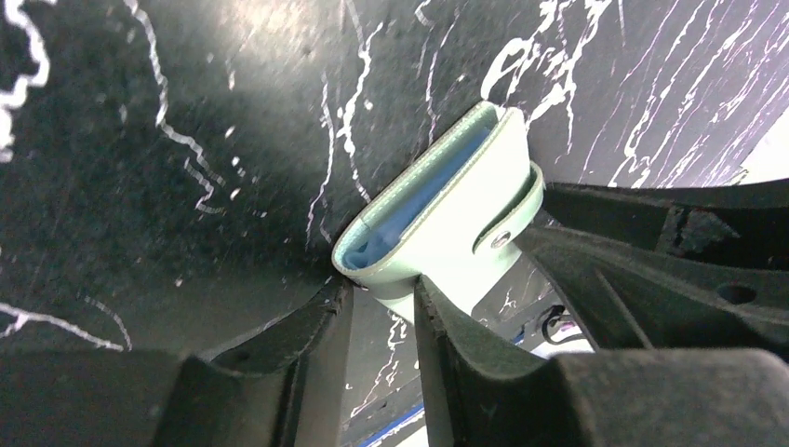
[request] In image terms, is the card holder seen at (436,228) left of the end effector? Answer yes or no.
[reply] No.
